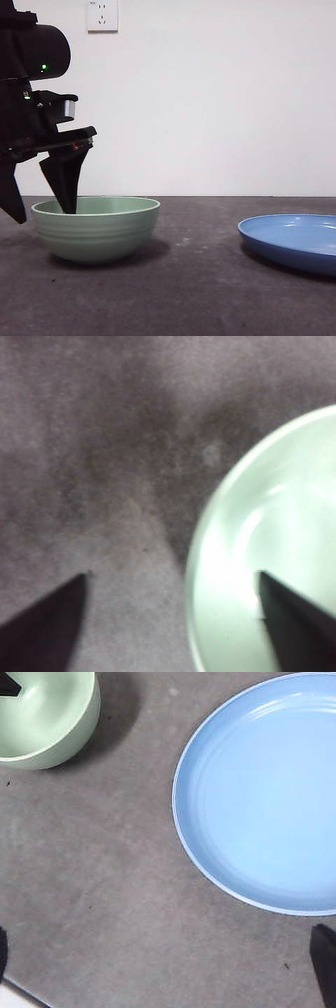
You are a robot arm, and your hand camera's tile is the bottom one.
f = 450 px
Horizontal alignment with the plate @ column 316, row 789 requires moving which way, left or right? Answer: Right.
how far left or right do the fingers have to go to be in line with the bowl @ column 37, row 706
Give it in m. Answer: 0.126 m left.
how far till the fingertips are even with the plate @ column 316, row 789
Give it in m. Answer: 0.233 m.
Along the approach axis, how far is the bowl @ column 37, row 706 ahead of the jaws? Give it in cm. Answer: 37.7 cm.
